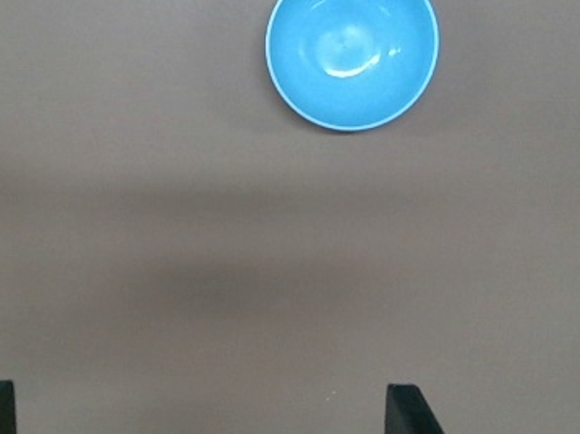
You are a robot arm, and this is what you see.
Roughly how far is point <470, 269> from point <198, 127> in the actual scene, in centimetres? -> 27.8 cm
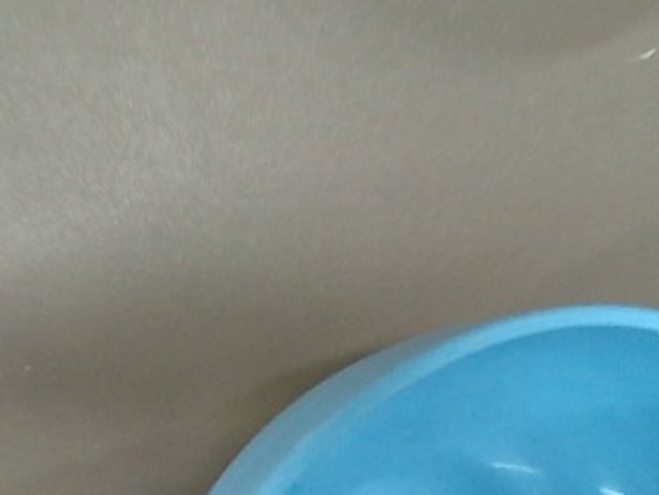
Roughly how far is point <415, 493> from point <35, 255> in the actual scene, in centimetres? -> 9.9 cm
